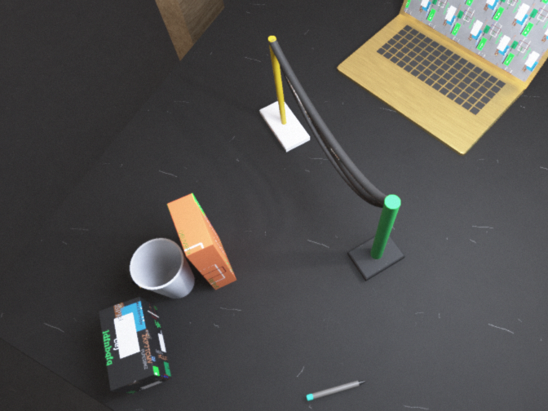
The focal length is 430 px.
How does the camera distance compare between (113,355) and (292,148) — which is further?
(292,148)

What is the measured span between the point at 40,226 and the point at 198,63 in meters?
1.27

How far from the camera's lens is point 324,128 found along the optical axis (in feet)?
2.19

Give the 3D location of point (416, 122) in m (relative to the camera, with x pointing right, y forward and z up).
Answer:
(0.290, 0.858, 0.169)

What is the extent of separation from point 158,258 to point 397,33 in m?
0.71

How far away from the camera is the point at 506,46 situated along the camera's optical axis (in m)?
0.86

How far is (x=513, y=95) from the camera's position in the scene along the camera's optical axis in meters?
0.86

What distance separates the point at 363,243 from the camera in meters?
0.75

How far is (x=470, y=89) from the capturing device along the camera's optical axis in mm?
878

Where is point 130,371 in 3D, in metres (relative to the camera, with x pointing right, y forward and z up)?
(-0.206, 0.643, -0.240)

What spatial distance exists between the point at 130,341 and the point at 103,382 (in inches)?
4.49

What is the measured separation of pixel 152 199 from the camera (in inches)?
33.70

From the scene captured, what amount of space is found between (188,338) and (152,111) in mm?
492

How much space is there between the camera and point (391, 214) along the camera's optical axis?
0.57 m

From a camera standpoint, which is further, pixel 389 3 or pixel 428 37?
pixel 389 3

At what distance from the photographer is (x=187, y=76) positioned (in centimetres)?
98.7

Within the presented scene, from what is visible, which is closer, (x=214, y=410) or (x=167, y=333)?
(x=214, y=410)
